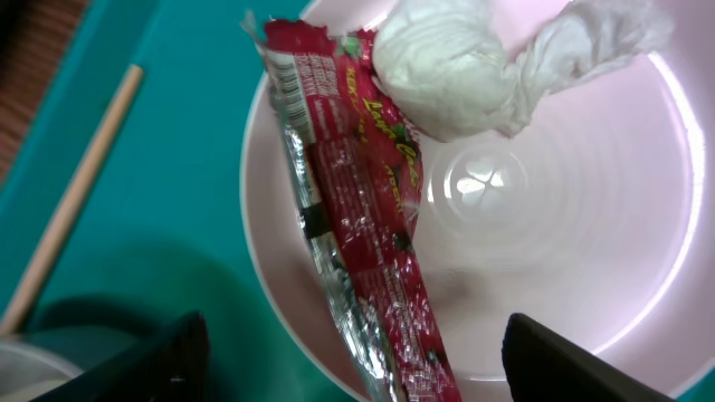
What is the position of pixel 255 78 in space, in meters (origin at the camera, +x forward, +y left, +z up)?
(0.157, 0.043, 0.052)

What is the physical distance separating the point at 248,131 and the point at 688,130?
0.157 meters

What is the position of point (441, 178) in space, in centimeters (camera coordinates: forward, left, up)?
(14.4, -3.5, 0.8)

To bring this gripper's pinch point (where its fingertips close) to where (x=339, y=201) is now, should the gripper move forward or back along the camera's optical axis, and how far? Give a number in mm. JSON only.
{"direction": "forward", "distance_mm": 18}

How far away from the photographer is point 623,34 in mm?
126

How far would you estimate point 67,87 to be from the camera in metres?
0.152

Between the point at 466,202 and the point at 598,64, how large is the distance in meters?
0.069

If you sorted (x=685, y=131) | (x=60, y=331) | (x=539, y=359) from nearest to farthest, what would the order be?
(x=539, y=359) → (x=685, y=131) → (x=60, y=331)

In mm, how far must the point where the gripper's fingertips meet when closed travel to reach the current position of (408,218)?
44

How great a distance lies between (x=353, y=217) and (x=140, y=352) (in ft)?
0.213

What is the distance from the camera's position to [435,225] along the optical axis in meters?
0.146

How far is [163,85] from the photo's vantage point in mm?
161

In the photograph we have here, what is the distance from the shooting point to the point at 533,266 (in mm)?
142

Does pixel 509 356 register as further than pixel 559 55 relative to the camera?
No

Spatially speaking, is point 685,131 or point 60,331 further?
point 60,331

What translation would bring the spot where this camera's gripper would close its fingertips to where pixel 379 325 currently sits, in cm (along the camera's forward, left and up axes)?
(1.8, -0.8, -0.5)

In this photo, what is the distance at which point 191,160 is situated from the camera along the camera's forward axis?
0.161 m

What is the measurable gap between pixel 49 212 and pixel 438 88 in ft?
0.587

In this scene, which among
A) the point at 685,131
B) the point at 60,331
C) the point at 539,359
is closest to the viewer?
the point at 539,359

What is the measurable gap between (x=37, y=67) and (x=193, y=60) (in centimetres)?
7.9

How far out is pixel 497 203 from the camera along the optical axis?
143mm

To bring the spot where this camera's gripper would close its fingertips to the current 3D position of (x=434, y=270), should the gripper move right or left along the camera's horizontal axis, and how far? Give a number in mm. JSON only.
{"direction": "right", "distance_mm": 32}

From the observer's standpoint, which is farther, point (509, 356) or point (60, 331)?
point (60, 331)

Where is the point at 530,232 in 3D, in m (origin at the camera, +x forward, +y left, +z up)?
(0.142, -0.069, -0.013)

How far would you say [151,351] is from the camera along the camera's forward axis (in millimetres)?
70

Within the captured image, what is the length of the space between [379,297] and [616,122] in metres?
0.109

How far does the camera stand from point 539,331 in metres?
0.080
